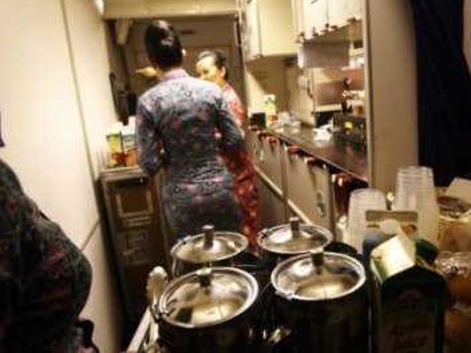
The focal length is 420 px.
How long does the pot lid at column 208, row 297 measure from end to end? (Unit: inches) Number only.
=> 5.4
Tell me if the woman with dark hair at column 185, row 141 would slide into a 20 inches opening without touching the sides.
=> yes
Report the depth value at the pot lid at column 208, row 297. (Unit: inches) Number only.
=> 22.4
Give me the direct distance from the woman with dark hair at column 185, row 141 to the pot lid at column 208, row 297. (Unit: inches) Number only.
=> 39.4
